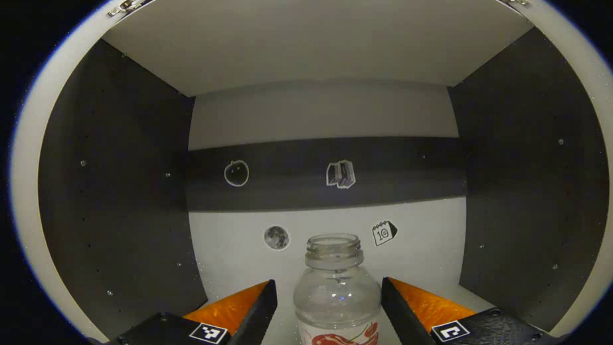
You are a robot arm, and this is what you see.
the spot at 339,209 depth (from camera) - 29.1 cm
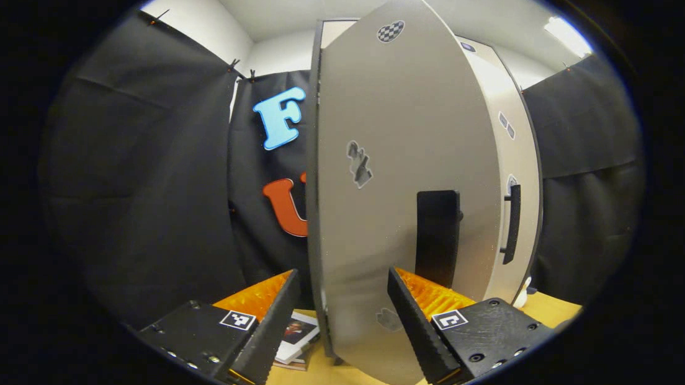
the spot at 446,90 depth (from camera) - 15.1 cm
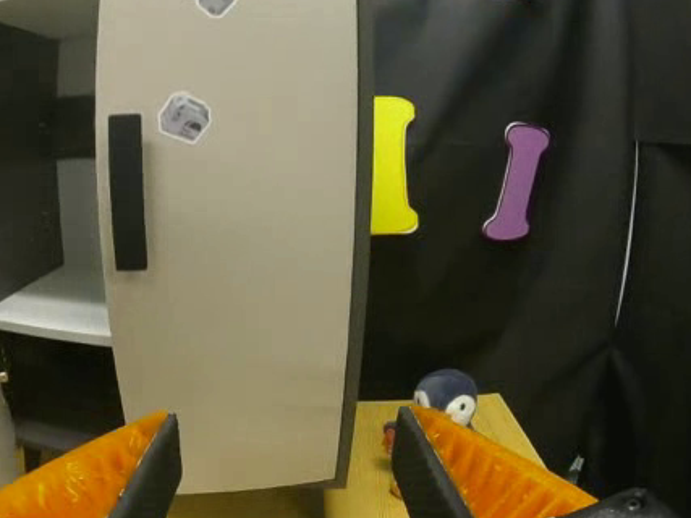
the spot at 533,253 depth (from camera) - 114.0 cm
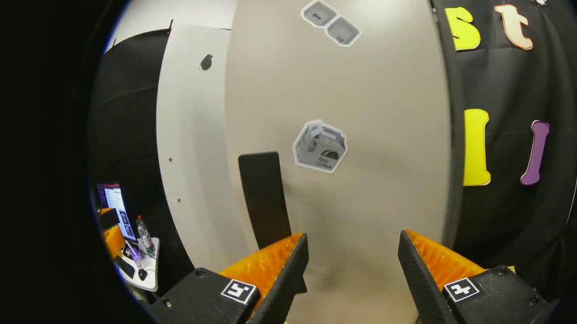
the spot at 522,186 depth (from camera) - 39.3 cm
